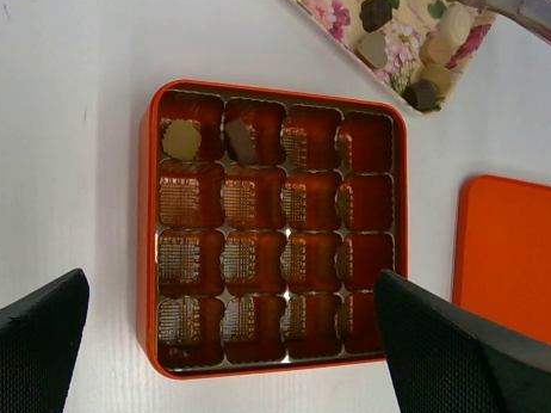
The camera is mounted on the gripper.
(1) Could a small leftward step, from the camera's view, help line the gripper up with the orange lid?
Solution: No.
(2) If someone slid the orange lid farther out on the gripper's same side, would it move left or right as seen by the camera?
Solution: Right.
